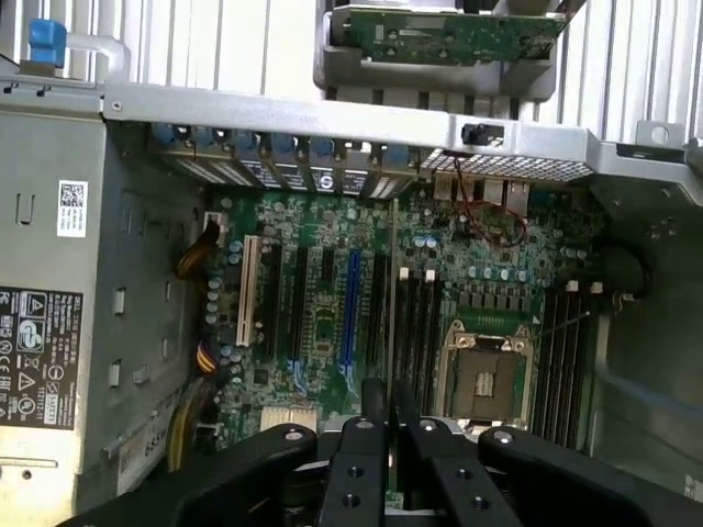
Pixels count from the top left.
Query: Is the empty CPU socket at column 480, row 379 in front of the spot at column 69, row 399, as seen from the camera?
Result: Nope
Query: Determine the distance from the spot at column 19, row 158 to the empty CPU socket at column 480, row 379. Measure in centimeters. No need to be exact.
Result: 33 cm
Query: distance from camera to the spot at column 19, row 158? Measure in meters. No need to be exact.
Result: 0.20 m
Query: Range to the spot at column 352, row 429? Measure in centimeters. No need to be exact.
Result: 11 cm
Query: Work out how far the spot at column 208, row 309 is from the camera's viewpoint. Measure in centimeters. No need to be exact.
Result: 34 cm
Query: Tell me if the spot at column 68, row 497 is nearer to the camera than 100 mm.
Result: Nope
